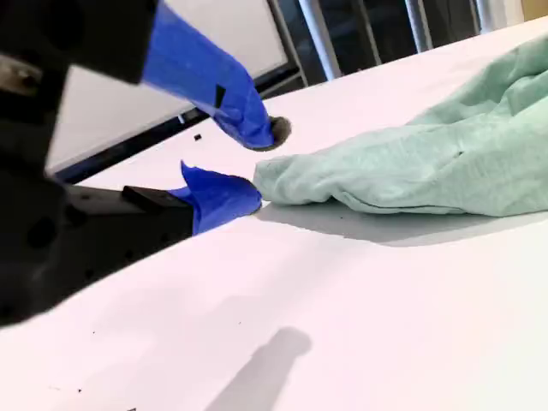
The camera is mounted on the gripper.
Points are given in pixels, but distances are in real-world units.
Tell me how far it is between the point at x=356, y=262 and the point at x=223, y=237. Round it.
11 centimeters
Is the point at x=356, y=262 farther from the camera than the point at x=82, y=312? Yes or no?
No
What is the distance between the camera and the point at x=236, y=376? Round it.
11 centimeters
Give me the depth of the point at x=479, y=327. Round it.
9 centimeters
